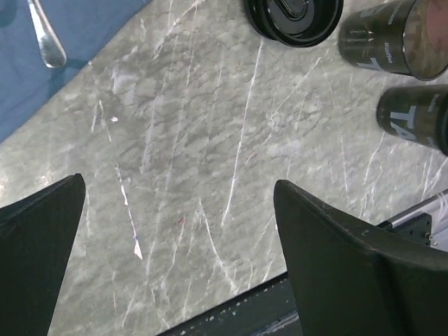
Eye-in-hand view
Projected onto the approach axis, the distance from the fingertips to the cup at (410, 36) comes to eight inches.
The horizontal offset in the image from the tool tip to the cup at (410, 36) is eight inches right.
